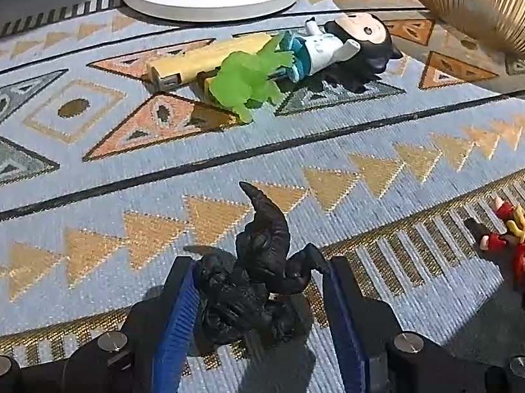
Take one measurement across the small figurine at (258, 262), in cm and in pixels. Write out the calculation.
Actual size ~ 4.7 cm
Endpoints: (234, 341), (276, 206)
Size in pixels = sqrt((276 - 234)**2 + (341 - 206)**2) = 141 px
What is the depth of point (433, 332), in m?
0.13
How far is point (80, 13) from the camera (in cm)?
28.4
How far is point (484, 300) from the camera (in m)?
0.14
